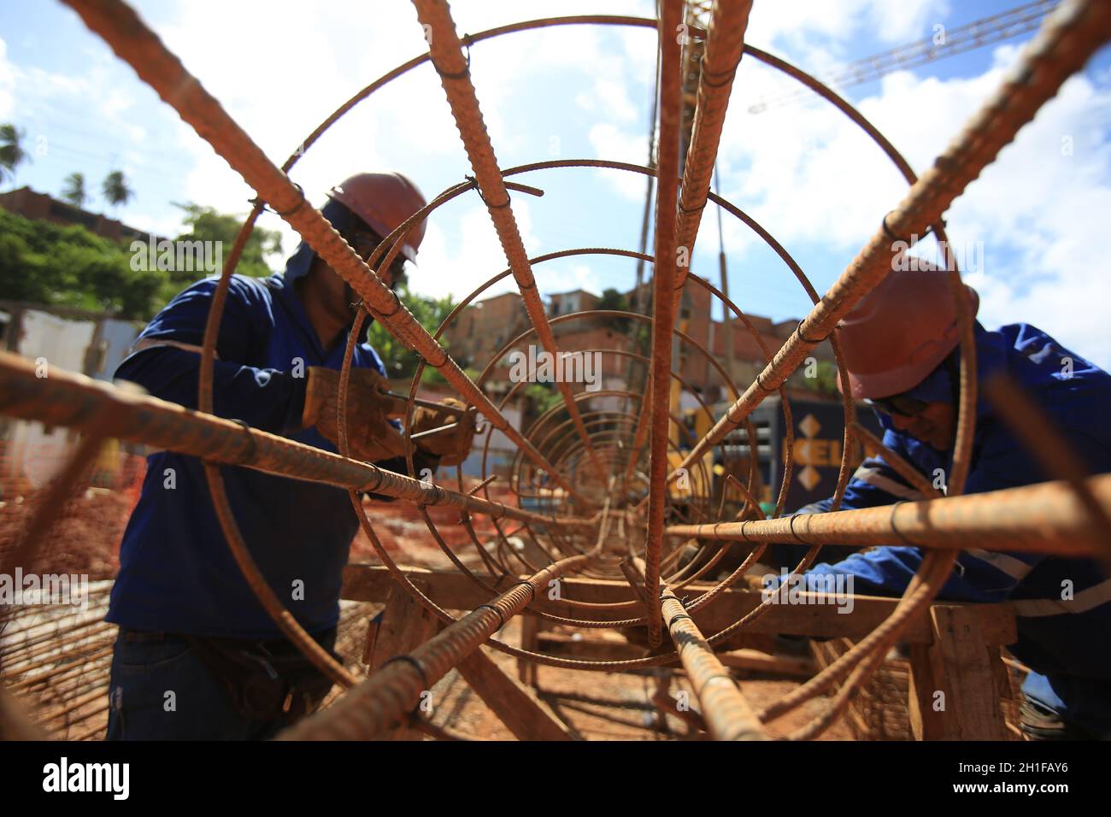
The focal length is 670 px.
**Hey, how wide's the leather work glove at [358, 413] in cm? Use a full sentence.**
The breadth of the leather work glove at [358, 413] is about 13.2 centimeters.

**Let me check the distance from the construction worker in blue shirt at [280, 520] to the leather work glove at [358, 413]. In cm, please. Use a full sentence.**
The distance from the construction worker in blue shirt at [280, 520] to the leather work glove at [358, 413] is 26.6 centimeters.

